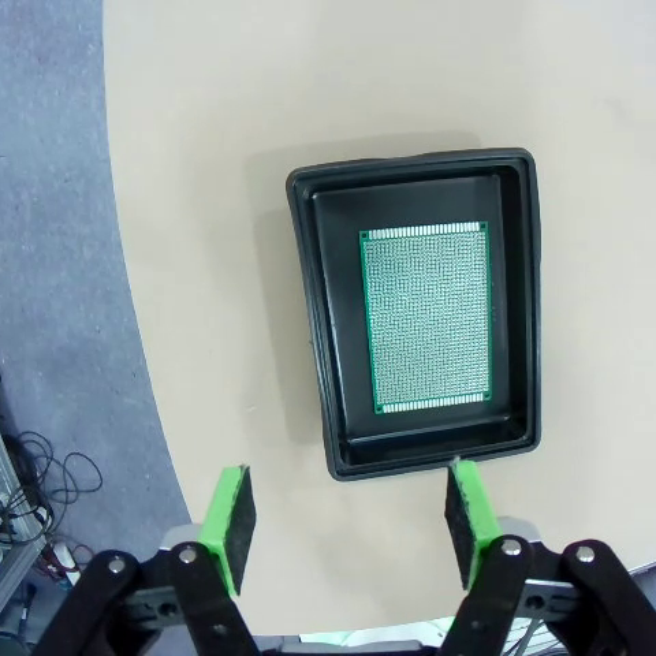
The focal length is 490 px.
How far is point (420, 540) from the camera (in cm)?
35.9
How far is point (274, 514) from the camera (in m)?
0.346
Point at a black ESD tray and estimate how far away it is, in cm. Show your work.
Pixel: (342, 198)
Endpoints: (310, 325), (539, 293)
Size in the image = sqrt((539 - 310)^2 + (325 - 293)^2) = 231 px
Actual size: about 13.3 cm
Distance = focal length * actual size / size in the image = 490 * 13.3 / 231 = 28.2 cm
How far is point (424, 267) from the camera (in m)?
0.293
